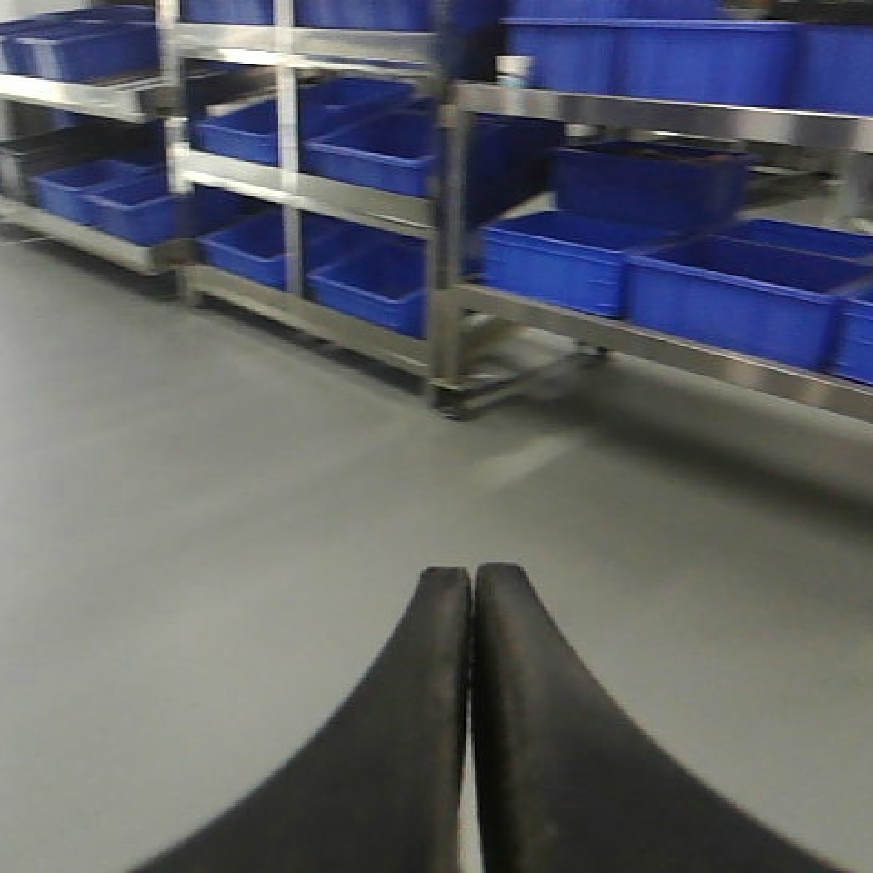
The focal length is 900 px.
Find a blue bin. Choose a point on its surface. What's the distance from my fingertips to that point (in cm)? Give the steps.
Where the fingertips would meet: pixel (471, 636), depth ≈ 12.0 cm
Blue bin: pixel (764, 301), depth ≈ 187.6 cm
Forward = object depth − fingertip depth = 187.6 − 12.0 = 175.6 cm
Right of the fingertips ≈ 61.2 cm
Down from the fingertips ≈ -26.2 cm
Total distance = √(forward² + right² + down²) = √(175.6² + 61.2² + (-26.2)²) = 187.8 cm
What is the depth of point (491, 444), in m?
2.396
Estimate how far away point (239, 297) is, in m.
3.236
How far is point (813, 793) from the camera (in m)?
1.321
